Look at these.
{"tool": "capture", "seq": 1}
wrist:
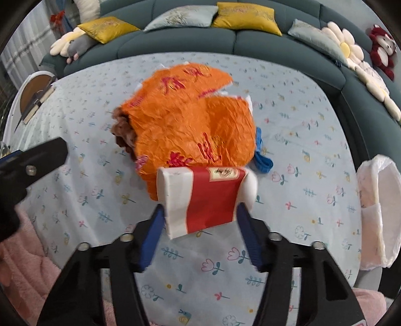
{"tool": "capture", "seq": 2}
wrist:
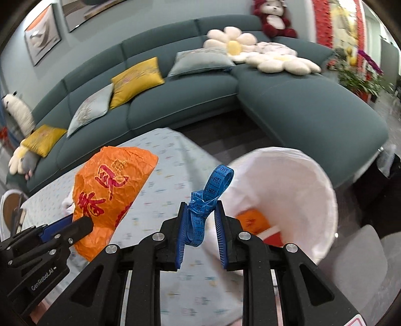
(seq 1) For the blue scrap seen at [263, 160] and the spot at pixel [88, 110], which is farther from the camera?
the spot at pixel [88, 110]
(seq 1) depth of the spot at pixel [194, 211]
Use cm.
12 centimetres
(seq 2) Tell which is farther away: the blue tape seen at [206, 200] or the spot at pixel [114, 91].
the spot at pixel [114, 91]
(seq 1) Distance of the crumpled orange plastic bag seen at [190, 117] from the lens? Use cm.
14 centimetres
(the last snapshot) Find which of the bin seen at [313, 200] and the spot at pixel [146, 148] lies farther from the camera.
the spot at pixel [146, 148]
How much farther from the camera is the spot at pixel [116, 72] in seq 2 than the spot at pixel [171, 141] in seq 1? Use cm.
95 centimetres
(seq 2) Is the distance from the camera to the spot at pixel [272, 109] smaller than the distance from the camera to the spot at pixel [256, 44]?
yes
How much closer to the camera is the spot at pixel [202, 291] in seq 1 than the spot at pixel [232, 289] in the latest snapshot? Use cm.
8 centimetres
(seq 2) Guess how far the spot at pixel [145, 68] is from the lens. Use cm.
96 centimetres
